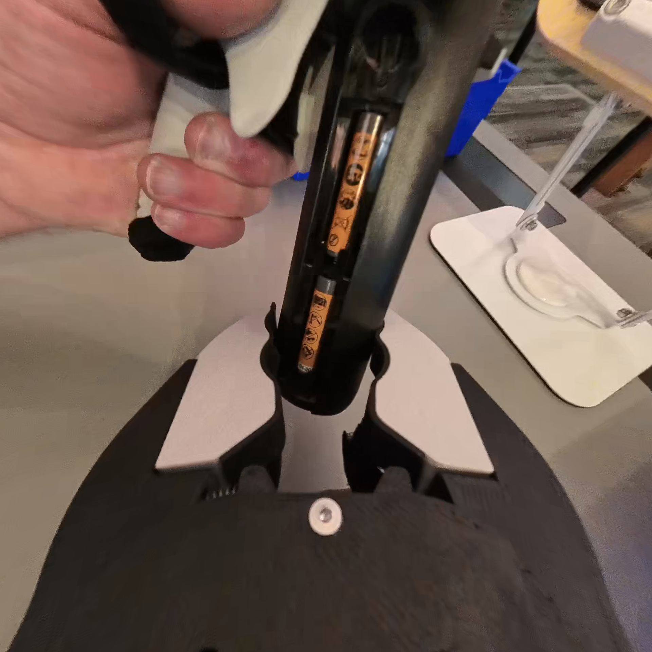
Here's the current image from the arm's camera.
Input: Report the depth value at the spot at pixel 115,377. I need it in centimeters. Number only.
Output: 19.0
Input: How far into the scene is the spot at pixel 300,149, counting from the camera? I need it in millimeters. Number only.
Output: 107
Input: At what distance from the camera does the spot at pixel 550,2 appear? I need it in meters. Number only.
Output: 0.196
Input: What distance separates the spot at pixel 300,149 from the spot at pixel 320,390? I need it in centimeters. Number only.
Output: 9.7
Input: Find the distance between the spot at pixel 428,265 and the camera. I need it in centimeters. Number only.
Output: 28.9
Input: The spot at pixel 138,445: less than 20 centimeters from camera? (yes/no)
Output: yes
